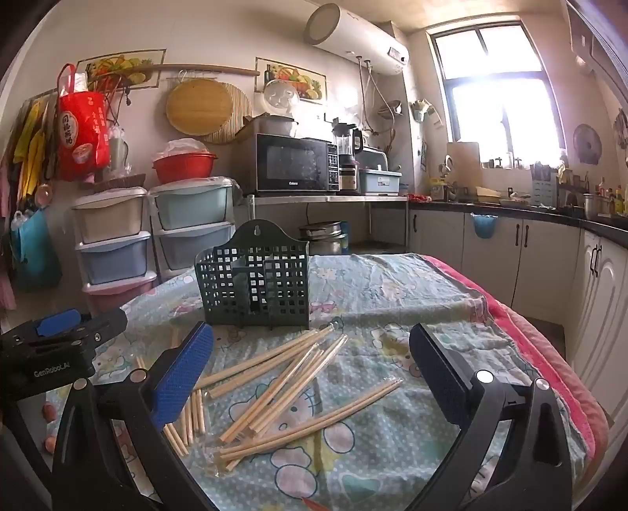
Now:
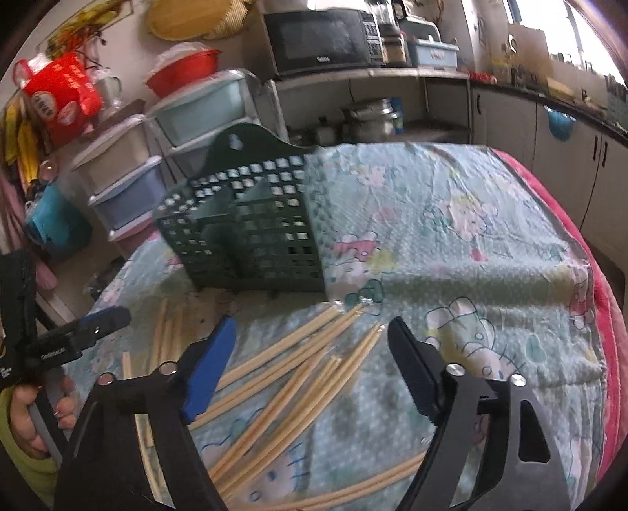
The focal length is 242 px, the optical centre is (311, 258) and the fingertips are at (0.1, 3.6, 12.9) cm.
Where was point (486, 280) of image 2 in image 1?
[406, 312]
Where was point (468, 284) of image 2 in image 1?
[394, 315]
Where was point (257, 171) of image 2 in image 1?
[266, 251]
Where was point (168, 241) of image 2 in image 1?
[200, 282]
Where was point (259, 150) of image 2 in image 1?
[270, 238]
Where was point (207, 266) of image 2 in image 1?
[223, 305]
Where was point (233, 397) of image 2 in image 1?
[252, 374]
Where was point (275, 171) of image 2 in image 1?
[279, 253]
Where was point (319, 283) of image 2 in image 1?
[305, 318]
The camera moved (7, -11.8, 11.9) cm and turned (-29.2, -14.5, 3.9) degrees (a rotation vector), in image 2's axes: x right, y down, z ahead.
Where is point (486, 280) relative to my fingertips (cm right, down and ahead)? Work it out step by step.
Same point in image 1: (406, 312)
Lens distortion: large, but it has little effect on this depth
Corrected for the turn = (406, 312) rotated by (29.2, 14.5, -3.9) degrees = (491, 173)
Disparity in y = 173 - 280 = -107 px
Pixels from centre = 173 - 258 = -85 px
Depth = (focal length * move down - pixels from centre * move ahead) / disparity = (242 * (-11.8) - (-85) * 11.9) / (-107) = (-2855.6 - (-1011.5)) / (-107) = -1844.1 / (-107) = 17.2 cm
Right of the camera ≈ 15.5 cm
Down from the camera ≈ 2.0 cm
Offset = (right, down, depth) - fingertips = (15.5, 2.0, 17.2) - (0.1, 3.6, 12.9) = (15.4, -1.6, 4.3) cm
Is that point where the fingertips would close? no
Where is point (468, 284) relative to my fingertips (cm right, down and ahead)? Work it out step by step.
Same point in image 1: (394, 315)
Lens distortion: large, but it has little effect on this depth
Corrected for the turn = (394, 315) rotated by (29.2, 14.5, -3.9) degrees = (474, 178)
Disparity in y = 178 - 284 = -106 px
Pixels from centre = 178 - 258 = -80 px
Depth = (focal length * move down - pixels from centre * move ahead) / disparity = (242 * (-11.8) - (-80) * 11.9) / (-106) = (-2855.6 - (-952)) / (-106) = -1903.6 / (-106) = 18.0 cm
Right of the camera ≈ 13.8 cm
Down from the camera ≈ 2.3 cm
Offset = (right, down, depth) - fingertips = (13.8, 2.3, 18.0) - (0.1, 3.6, 12.9) = (13.7, -1.3, 5.1) cm
Is that point where the fingertips would close? no
